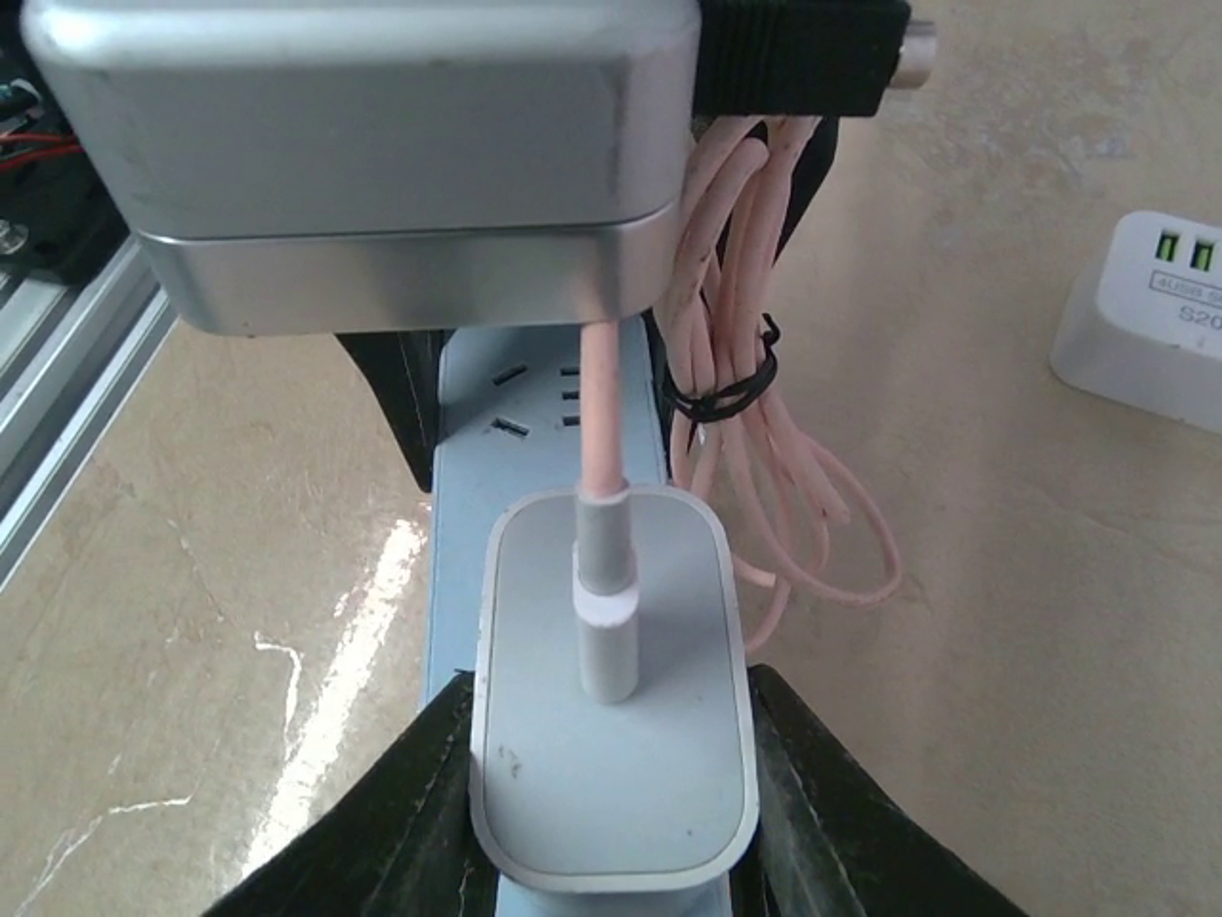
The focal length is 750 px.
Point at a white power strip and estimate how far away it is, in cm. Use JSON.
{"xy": [1138, 339], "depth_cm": 21.0}
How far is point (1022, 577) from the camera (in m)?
0.21
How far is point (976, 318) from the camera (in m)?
0.25
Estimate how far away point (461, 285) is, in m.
0.07
